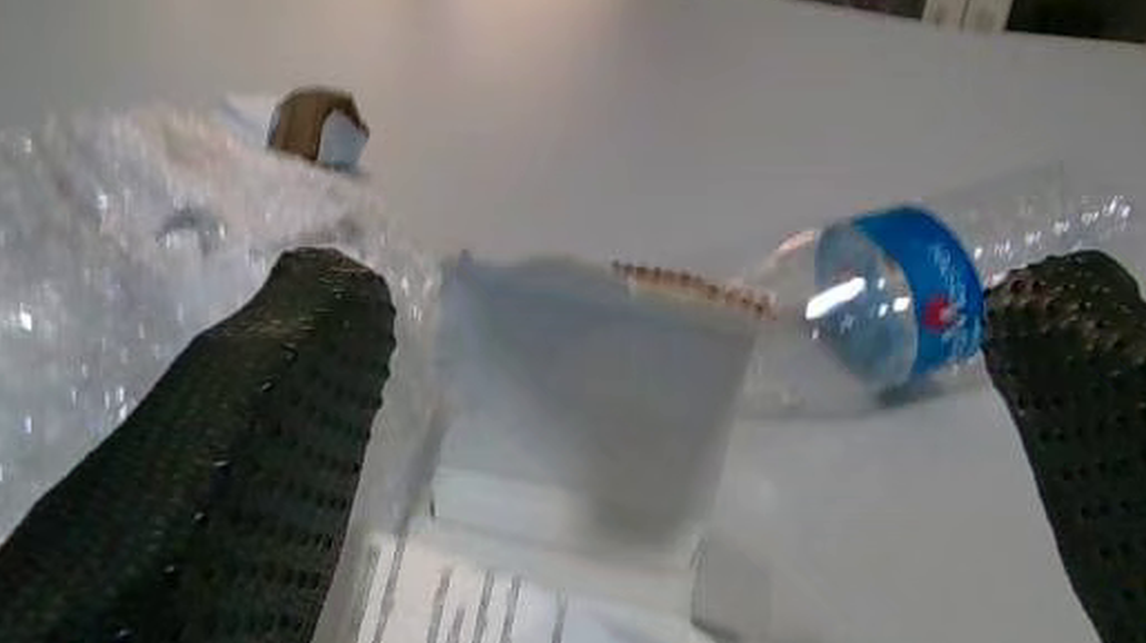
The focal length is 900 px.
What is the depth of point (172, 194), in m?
0.19
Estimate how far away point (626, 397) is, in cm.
16.6
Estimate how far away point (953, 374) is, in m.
0.26
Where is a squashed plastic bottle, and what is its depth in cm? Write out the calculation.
Location: (875, 292)
Opposite edges: (908, 205), (957, 364)
Size in the image = √((957 - 908)² + (364 - 205)²) = 166 px
Actual size ≈ 4.6 cm
Depth = focal length × actual size / size in the image = 900 × 4.6 / 166 = 24.9 cm
